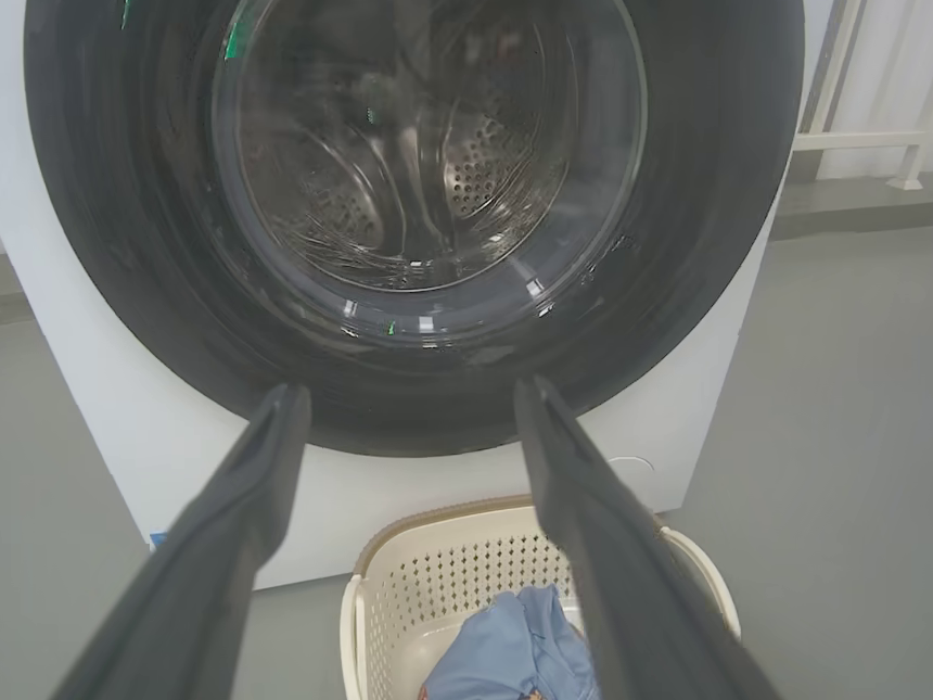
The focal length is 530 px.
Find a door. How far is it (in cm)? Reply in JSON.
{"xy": [710, 244], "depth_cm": 37.6}
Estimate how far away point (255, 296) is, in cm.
37.1
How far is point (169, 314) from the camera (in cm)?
34.6
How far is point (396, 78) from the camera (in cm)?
36.7
